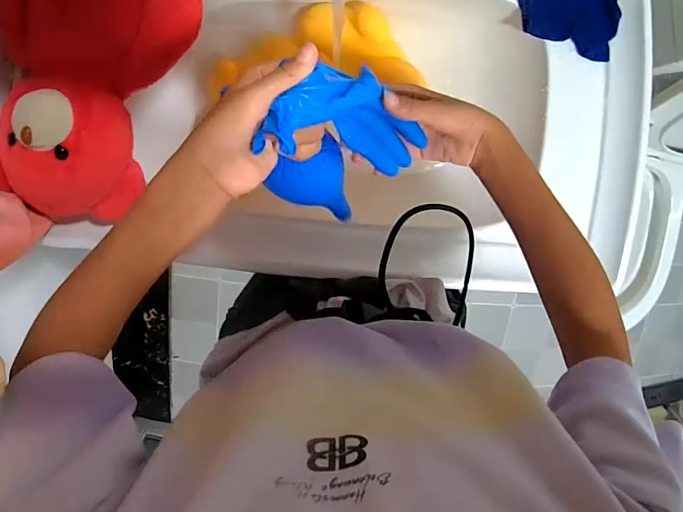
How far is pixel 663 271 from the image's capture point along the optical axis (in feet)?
3.032

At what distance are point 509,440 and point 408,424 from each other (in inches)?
2.45

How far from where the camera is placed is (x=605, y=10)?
44.8 cm

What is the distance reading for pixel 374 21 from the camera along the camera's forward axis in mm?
516

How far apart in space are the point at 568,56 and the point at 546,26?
51mm

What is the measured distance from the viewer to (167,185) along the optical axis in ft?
0.884

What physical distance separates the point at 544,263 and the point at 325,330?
0.595 feet

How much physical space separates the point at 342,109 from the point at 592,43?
0.391 metres

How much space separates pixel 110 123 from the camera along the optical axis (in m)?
0.420

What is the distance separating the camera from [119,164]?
0.454 m

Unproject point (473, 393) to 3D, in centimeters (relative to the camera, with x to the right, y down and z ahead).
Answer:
(8.6, 8.9, 28.2)

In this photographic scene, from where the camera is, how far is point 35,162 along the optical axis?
39.4 cm

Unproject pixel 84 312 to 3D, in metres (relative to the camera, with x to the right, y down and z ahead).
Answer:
(-0.169, 0.043, 0.275)

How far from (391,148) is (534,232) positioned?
0.449 feet

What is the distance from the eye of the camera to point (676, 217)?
0.892 meters

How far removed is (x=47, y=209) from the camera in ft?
1.395

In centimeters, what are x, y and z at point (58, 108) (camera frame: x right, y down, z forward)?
(-28.0, -14.1, 38.0)

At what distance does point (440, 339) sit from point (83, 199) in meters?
0.382
